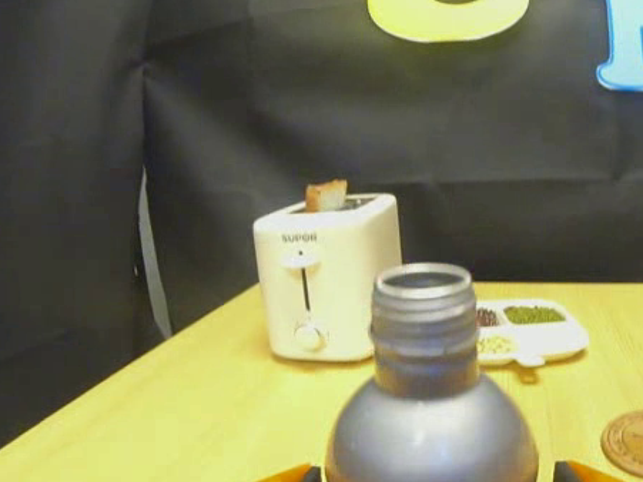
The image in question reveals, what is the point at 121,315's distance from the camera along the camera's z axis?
0.82m

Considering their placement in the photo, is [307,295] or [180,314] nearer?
[307,295]

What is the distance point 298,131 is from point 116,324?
513 millimetres

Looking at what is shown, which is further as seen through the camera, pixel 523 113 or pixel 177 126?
pixel 177 126

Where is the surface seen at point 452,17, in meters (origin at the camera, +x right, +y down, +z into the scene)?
(0.186, -0.428, 0.669)

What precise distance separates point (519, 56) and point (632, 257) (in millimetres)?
421

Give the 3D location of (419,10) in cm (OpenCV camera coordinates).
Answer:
(13.4, -44.5, 68.3)

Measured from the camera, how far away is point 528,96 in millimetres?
651

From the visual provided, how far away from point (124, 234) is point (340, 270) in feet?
1.87

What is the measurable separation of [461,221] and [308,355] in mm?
397

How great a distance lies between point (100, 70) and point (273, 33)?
0.33m

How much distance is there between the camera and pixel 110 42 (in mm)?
765

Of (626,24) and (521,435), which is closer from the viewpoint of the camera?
(521,435)

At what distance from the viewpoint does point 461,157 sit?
70.1cm

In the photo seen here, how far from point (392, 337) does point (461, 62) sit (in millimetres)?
697

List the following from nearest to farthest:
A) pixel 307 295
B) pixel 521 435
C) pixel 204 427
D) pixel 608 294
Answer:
pixel 521 435 < pixel 204 427 < pixel 307 295 < pixel 608 294

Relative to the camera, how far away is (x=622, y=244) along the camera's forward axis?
0.63 meters

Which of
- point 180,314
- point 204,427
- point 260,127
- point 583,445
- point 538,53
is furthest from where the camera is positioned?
point 180,314

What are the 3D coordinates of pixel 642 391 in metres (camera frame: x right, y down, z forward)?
(0.255, 0.139, 0.294)

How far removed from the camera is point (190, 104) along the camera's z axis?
834 mm

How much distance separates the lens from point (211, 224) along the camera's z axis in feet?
2.84

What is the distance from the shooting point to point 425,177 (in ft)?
2.38

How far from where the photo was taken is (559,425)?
28.1 cm
